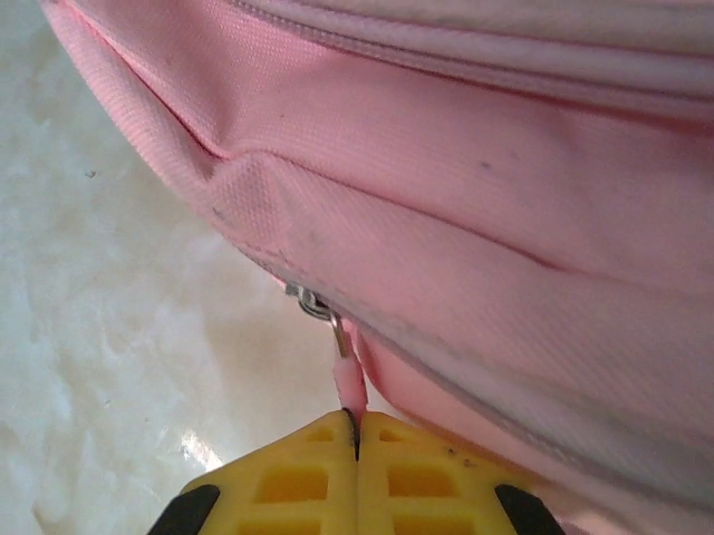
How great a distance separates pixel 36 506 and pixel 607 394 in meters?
0.167

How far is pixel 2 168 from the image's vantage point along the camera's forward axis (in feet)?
0.632

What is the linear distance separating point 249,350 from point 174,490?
4.5 centimetres

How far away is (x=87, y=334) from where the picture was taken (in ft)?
0.499

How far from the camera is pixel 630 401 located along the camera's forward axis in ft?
0.295

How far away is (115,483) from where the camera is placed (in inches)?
5.19

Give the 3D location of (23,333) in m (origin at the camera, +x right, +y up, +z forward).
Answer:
(-0.123, -0.023, 0.160)

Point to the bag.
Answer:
[469,190]

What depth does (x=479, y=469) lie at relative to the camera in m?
0.068

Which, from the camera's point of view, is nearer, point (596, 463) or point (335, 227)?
point (596, 463)

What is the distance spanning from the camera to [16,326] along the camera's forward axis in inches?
6.37

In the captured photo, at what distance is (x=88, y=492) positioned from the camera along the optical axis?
133 millimetres

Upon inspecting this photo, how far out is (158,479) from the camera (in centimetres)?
12.9

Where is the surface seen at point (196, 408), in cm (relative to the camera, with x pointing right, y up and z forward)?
(-4.9, -4.1, 13.3)

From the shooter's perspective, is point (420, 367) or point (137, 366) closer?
point (420, 367)

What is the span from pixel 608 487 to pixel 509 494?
0.048 metres

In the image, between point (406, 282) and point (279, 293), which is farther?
point (279, 293)

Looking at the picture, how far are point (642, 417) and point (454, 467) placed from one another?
4.8 cm
